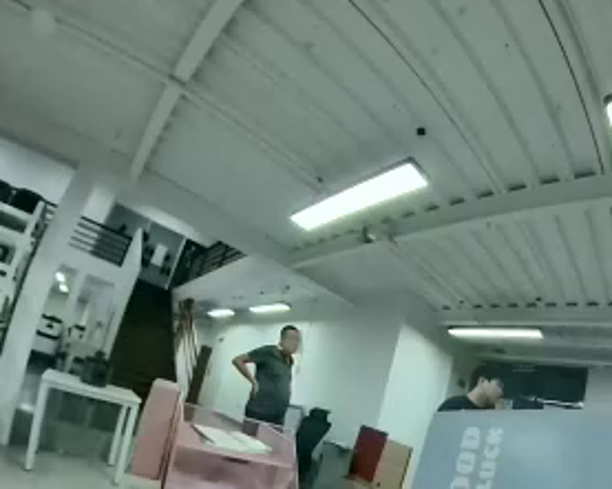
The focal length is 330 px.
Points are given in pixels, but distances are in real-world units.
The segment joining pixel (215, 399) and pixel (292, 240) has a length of 3.7 m.
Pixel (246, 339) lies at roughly 6.1 m from the camera.
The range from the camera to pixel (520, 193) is 2.2 m.
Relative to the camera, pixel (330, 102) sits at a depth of 2.2 m.
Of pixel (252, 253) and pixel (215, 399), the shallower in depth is pixel (252, 253).
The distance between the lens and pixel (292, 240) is 4.1 m.
